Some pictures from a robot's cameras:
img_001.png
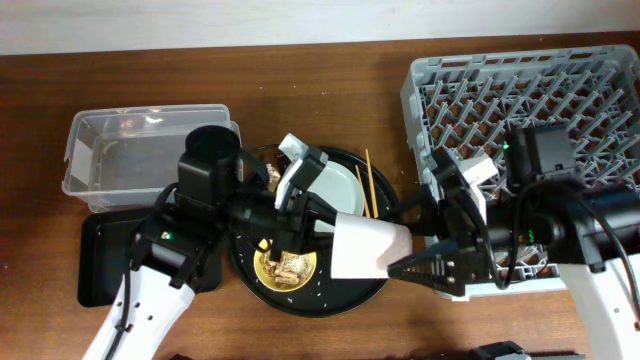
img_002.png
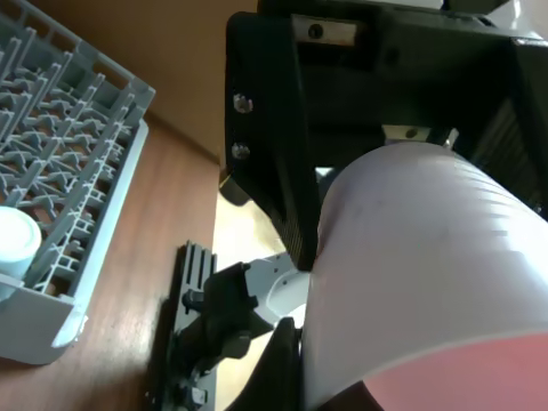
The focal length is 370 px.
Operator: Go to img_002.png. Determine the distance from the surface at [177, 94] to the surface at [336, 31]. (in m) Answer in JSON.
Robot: {"answer_m": 0.757}
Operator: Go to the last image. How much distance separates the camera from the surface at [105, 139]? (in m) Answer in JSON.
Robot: {"answer_m": 0.569}
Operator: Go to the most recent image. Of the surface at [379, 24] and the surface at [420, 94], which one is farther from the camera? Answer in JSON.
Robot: {"answer": "surface at [420, 94]"}
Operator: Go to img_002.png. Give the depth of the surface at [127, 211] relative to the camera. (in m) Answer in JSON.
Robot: {"answer_m": 0.620}
